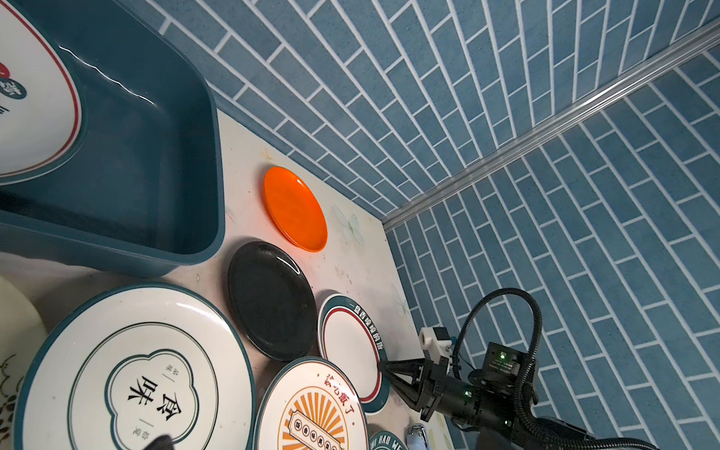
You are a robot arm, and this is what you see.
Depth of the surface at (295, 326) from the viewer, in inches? 15.4
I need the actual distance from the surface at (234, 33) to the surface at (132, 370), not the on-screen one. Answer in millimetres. 419
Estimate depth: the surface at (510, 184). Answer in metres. 0.862
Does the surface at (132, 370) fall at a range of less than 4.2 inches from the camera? No
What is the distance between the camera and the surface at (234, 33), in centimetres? 44.1
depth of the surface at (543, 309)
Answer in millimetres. 737
